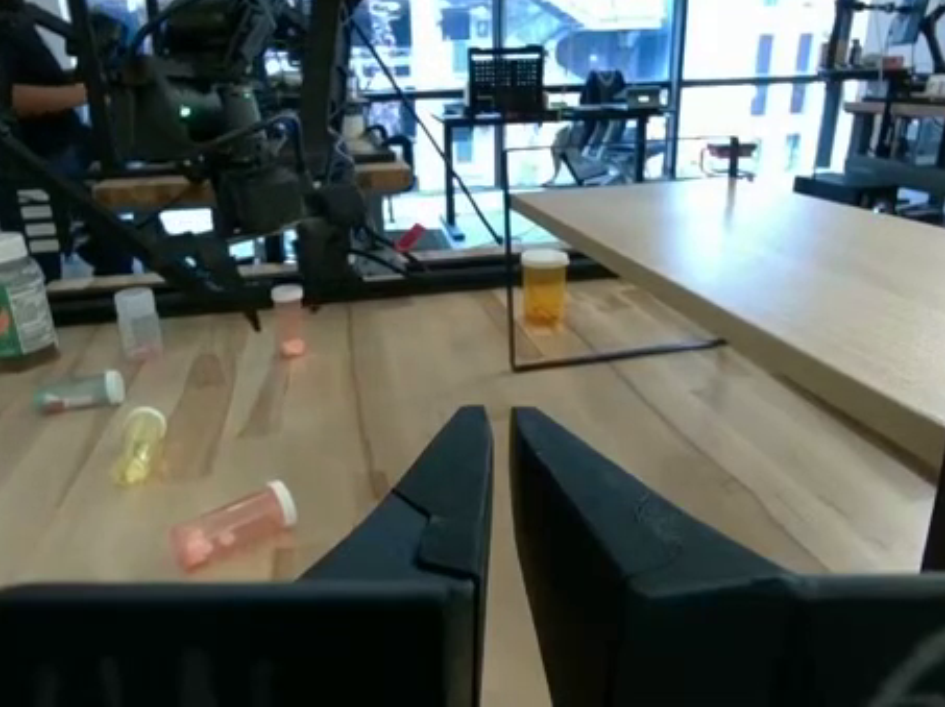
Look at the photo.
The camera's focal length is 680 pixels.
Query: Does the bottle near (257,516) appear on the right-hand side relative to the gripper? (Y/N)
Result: N.
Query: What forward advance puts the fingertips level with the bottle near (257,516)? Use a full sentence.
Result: To be level with the bottle near (257,516), the gripper must still advance 21.0 centimetres.
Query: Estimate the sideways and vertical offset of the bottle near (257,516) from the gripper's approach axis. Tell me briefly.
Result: It's 11.4 centimetres left and 17.1 centimetres down.
